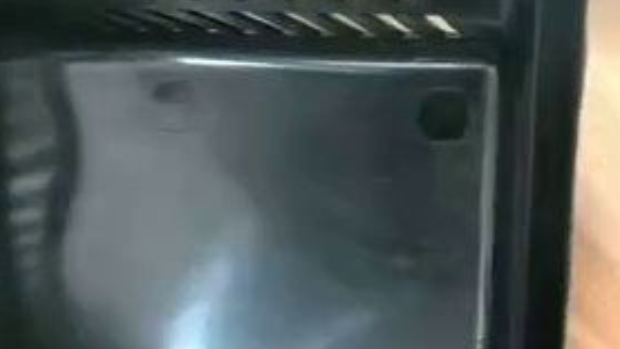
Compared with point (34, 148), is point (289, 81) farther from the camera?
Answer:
No
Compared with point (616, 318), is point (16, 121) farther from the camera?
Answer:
Yes
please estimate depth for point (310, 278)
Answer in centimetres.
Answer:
15.9 centimetres
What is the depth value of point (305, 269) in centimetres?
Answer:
15.9 centimetres
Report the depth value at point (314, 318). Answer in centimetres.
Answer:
16.0 centimetres
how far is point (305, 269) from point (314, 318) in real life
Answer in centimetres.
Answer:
1.1 centimetres
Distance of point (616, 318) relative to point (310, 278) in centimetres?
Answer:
6.6 centimetres
